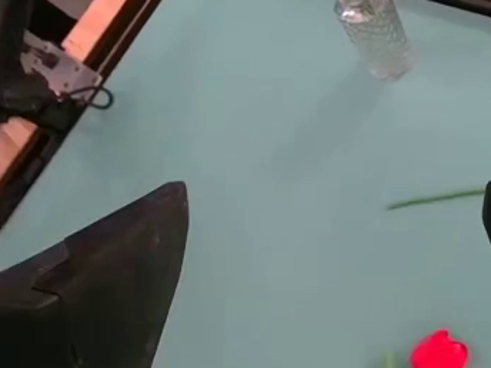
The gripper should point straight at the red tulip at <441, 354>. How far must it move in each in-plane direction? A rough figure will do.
Approximately 0.10 m to the right and 0.26 m down.
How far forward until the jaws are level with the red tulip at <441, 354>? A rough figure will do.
About 0.19 m along the axis.
